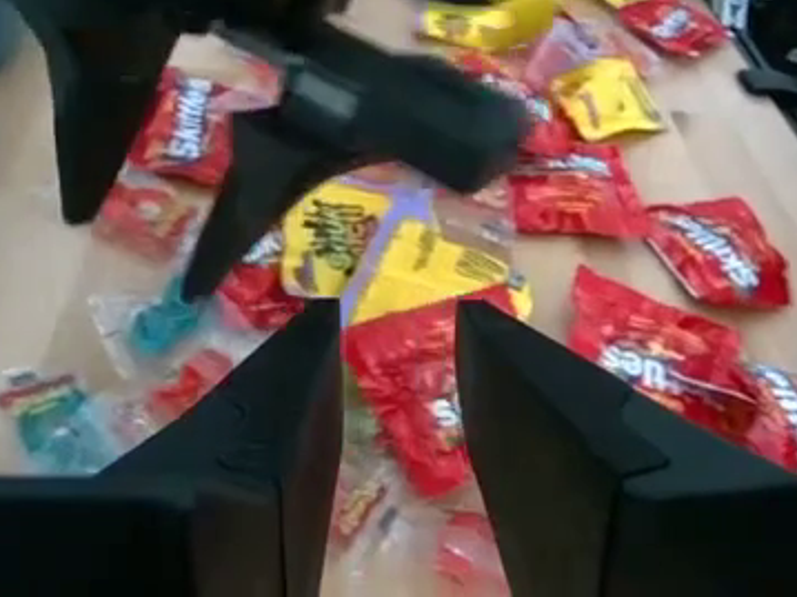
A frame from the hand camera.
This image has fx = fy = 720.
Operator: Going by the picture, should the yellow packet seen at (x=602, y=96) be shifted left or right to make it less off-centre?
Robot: left
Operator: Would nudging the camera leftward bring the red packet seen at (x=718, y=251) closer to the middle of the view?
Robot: no
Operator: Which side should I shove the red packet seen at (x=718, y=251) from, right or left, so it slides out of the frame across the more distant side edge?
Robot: right
